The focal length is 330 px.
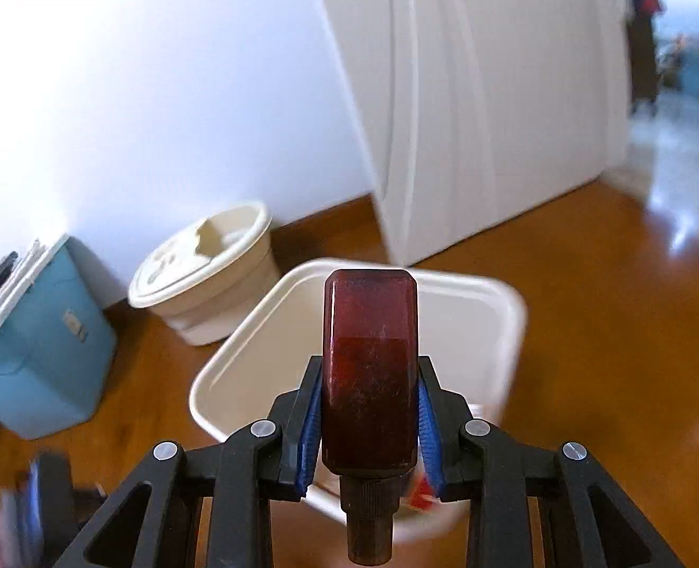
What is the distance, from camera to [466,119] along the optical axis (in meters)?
0.58

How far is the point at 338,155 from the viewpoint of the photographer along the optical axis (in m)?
0.82

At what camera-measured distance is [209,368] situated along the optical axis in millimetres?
277

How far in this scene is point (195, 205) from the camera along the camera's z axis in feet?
2.64

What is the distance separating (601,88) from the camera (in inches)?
24.77

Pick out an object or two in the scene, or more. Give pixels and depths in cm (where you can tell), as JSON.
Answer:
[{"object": "blue box", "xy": [39, 345]}, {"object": "cream waste bin", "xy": [478, 339], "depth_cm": 25.9}, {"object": "white door", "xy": [484, 80], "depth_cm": 54.0}, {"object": "round lidded tub", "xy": [213, 270], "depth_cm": 57.0}, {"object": "dark red bottle", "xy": [371, 372], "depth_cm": 10.2}]

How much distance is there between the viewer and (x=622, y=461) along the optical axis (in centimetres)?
26.6

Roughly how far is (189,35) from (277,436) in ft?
2.90

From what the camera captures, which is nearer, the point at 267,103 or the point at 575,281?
the point at 575,281

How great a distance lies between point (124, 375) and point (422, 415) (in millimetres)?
915

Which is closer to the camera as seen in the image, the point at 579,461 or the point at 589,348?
the point at 579,461

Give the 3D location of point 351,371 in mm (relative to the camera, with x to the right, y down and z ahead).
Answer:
(1, 28, 102)

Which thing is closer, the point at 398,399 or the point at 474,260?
the point at 398,399

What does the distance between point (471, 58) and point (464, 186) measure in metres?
0.29

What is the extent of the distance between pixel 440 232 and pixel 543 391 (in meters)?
0.42

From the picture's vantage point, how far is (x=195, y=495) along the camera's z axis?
0.210 feet

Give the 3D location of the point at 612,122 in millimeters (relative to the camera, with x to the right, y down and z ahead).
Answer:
(853, -538, 713)

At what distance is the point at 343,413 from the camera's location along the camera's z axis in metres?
0.10
